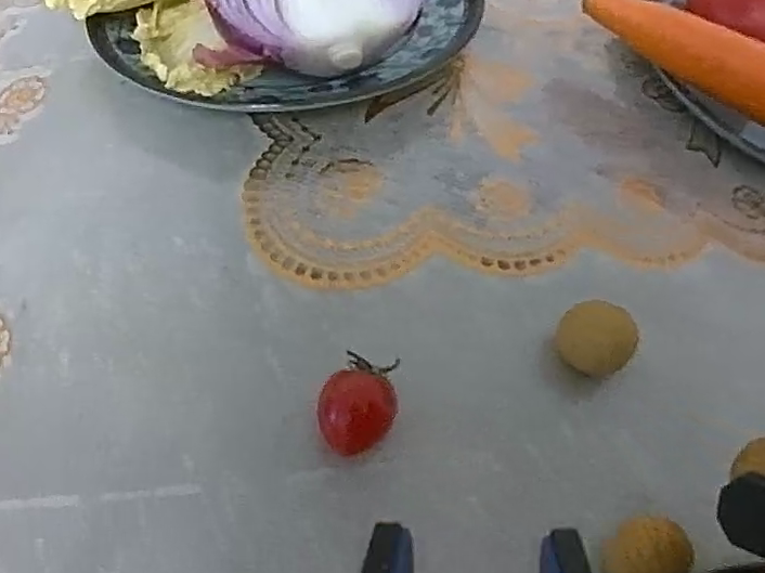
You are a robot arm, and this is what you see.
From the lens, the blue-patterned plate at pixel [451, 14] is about two hundred sixty-four millimetres away.
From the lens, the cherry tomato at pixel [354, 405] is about one hundred seventy-nine millimetres away.
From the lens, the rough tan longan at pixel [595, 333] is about two hundred four millimetres away.
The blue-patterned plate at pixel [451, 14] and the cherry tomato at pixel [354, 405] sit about one hundred ninety-one millimetres from each other.
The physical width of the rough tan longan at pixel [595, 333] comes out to twenty-five millimetres.
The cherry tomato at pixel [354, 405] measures twenty-two millimetres across.
